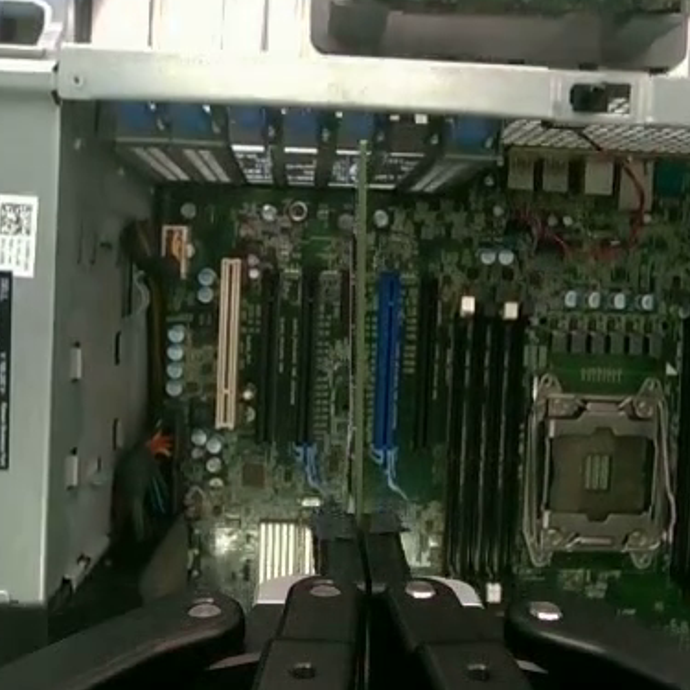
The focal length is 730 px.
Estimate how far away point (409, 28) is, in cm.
39.2
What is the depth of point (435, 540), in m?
0.38
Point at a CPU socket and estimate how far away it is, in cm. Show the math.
Position in the image: (598, 448)
Opposite edges: (598, 396), (598, 551)
Apparent span = 551 - 396 = 155 px
Actual span ~ 8.2 cm
Distance from the camera = focal length * actual span / apparent span = 730 * 8.2 / 155 = 38.6 cm
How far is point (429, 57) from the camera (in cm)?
39.6
